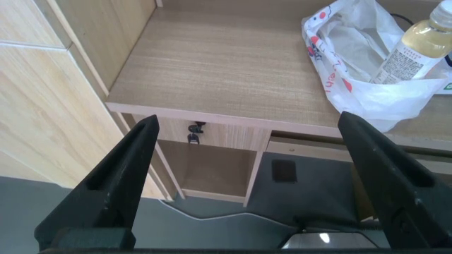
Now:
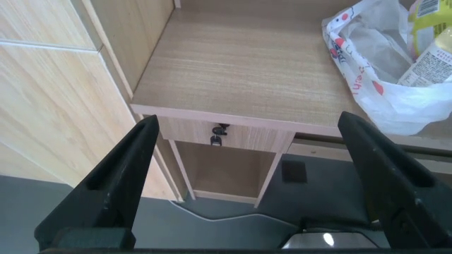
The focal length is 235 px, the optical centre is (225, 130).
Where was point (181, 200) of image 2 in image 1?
[171, 199]
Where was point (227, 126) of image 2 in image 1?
[203, 124]
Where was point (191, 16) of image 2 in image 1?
[172, 15]
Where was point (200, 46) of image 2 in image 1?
[179, 45]
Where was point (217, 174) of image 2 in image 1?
[205, 173]
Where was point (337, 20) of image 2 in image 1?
[314, 18]
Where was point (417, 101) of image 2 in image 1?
[384, 98]
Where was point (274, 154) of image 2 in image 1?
[255, 152]
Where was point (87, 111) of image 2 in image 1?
[65, 110]
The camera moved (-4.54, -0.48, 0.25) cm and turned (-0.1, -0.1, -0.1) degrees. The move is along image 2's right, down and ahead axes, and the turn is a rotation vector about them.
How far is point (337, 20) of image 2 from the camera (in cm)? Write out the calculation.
In image 1: (314, 18)
Lens distortion: small
Without the rotation = (314, 18) rotated by (0.1, 0.1, 0.1) degrees = (315, 18)
Disparity in x = 315 - 337 = -22 px
Pixels from centre = 315 - 225 = 90 px
Depth = (focal length · move right - pixels from centre · move ahead) / disparity = (235 · (-4.54) - 90 · 0.25) / (-22) = (-1066.9 - 22.5) / (-22) = -1089.4 / (-22) = 49.5 cm
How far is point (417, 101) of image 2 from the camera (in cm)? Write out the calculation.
In image 1: (384, 98)
Lens distortion: small
Without the rotation = (384, 98) rotated by (0.1, 0.1, 0.1) degrees = (385, 98)
Disparity in x = 385 - 417 = -32 px
Pixels from centre = 385 - 225 = 160 px
Depth = (focal length · move right - pixels from centre · move ahead) / disparity = (235 · (-4.54) - 160 · 0.25) / (-32) = (-1066.9 - 40) / (-32) = -1106.9 / (-32) = 34.6 cm
